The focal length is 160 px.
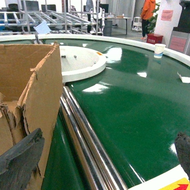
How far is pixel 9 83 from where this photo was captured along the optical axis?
48.5 centimetres

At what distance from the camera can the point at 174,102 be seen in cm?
61.0

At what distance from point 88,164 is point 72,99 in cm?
28.2

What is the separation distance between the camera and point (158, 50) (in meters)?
1.100

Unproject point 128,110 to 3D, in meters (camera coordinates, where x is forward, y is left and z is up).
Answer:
(0.539, -0.116, -0.054)

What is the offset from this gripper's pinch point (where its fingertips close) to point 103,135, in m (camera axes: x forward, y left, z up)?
(0.322, -0.013, -0.085)

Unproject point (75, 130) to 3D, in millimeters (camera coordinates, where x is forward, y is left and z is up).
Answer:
(435, 54, -97)

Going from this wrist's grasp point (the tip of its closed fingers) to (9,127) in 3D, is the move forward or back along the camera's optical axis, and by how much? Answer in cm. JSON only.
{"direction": "forward", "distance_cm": 6.5}

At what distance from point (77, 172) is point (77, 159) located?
0.032 m

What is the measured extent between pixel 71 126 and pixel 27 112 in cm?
27.4

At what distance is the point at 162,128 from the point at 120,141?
0.146 metres

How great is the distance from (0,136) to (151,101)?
0.540 meters

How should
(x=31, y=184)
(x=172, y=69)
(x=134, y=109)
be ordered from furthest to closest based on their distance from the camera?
1. (x=172, y=69)
2. (x=134, y=109)
3. (x=31, y=184)

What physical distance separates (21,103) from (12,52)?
331 mm

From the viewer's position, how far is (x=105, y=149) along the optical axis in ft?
1.243

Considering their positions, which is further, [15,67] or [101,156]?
[15,67]

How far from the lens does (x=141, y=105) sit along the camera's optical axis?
1.882ft

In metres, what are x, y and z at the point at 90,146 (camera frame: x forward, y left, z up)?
(0.384, 0.011, -0.127)

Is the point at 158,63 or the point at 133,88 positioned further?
the point at 158,63

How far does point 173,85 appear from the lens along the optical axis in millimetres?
746

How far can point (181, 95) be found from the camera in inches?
26.11

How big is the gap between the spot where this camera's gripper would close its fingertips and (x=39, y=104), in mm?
175

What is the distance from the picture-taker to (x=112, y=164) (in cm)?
34.2

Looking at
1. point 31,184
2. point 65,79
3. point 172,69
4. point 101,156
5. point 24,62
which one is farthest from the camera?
point 172,69

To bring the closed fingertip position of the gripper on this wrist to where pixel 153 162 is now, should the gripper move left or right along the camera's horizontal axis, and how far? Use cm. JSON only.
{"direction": "right", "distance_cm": 12.4}

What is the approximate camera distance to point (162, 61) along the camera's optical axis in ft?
3.436

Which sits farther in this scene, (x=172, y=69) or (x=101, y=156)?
(x=172, y=69)
